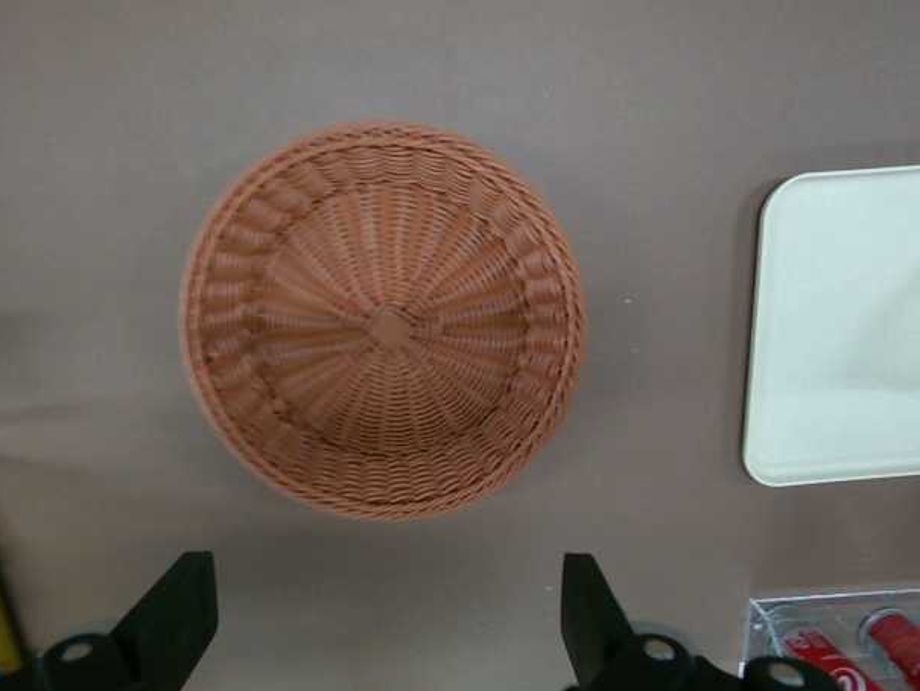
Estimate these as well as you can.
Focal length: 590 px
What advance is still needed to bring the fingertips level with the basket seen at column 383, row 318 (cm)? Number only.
32.0

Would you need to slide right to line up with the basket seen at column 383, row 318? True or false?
False

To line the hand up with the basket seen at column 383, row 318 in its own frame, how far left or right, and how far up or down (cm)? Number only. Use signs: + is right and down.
[-2.9, -4.3]

